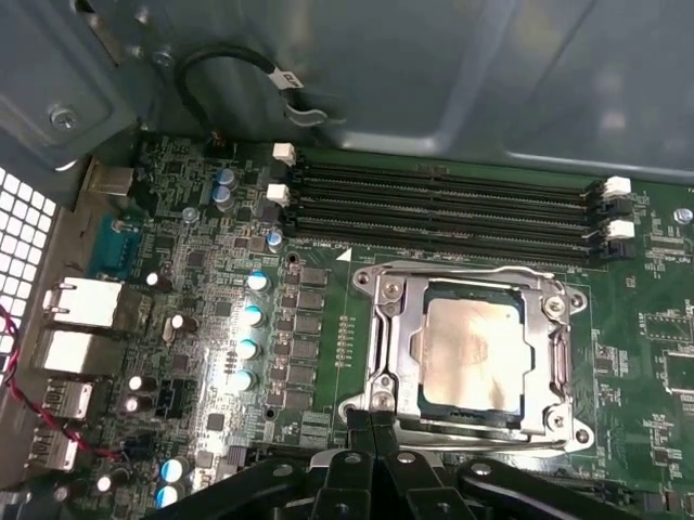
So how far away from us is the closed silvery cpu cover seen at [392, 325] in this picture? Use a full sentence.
The range from the camera to the closed silvery cpu cover seen at [392, 325] is 7.1 in.
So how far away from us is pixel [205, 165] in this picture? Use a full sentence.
The range from the camera to pixel [205, 165] is 8.0 in.
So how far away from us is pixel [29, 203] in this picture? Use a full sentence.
The range from the camera to pixel [29, 203] is 5.7 in.
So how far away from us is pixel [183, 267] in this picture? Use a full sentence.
The range from the camera to pixel [183, 267] is 7.5 in.
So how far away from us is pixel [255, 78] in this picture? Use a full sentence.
The range from the camera to pixel [255, 78] is 6.6 in.
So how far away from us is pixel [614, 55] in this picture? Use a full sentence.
The range from the camera to pixel [614, 55] is 5.4 in.
